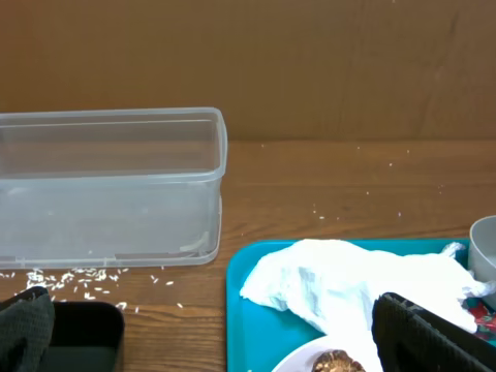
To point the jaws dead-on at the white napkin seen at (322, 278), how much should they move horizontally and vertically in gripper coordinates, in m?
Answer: right 0.085, down 0.109
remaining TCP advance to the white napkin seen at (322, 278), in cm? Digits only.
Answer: 13.5
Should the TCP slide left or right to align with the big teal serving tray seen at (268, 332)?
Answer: right
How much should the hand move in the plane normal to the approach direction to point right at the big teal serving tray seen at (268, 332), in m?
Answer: right 0.043, down 0.150
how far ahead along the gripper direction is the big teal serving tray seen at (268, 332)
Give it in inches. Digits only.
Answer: 4.7
